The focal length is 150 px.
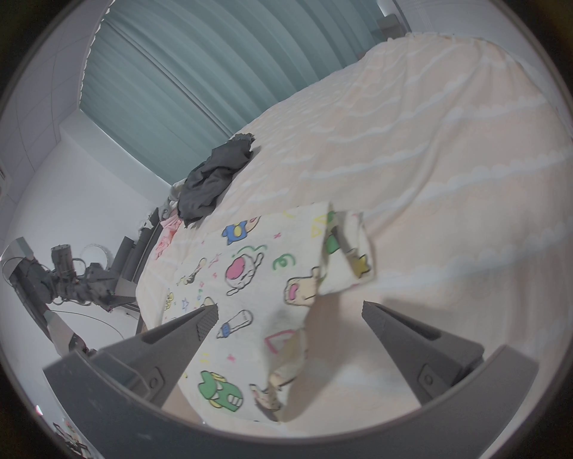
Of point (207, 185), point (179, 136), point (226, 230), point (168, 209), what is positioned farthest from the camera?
point (179, 136)

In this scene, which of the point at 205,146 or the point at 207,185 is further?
the point at 205,146

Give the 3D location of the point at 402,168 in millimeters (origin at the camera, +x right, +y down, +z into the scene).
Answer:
(131, -69, 142)

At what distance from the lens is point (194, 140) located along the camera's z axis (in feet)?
5.02

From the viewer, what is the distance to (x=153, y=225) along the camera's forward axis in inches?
75.60

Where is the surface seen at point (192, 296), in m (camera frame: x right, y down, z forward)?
(-0.135, 0.096, 0.192)

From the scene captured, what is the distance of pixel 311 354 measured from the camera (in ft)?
0.36

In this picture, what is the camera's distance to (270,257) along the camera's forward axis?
146mm

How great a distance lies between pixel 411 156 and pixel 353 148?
8.8 cm

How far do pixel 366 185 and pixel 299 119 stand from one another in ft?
1.32

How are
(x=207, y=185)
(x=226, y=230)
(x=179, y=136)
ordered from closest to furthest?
(x=226, y=230), (x=207, y=185), (x=179, y=136)

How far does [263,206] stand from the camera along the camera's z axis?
26.8 centimetres

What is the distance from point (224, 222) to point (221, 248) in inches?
6.34

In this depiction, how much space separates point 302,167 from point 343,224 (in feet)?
0.48

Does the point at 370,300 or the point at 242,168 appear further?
the point at 242,168

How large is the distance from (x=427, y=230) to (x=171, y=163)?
104.91 inches

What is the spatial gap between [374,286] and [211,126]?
190.4 centimetres

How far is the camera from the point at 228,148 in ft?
1.39

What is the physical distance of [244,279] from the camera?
15.2cm

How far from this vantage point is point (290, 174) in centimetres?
26.4

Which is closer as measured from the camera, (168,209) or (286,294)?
(286,294)

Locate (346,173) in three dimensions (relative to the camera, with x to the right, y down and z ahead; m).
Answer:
(0.080, -0.075, 0.191)

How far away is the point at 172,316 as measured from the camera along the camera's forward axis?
20.7cm
